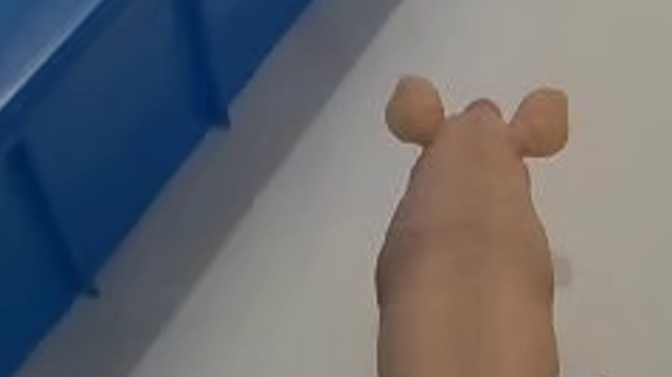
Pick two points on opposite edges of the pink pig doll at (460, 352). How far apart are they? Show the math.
Actual size ≈ 2.7 cm
Opposite edges: (379, 352), (559, 353)
Size in pixels = √((559 − 379)² + (353 − 352)²) = 180 px
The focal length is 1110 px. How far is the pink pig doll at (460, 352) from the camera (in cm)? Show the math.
Distance from the camera = focal length × actual size / size in pixels = 1110 × 2.7 / 180 = 16.6 cm
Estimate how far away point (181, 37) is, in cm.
20.8
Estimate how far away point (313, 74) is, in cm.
25.3
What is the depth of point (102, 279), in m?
0.22
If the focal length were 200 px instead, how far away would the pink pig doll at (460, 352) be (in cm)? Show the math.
Distance from the camera = focal length × actual size / size in pixels = 200 × 2.7 / 180 = 3.0 cm
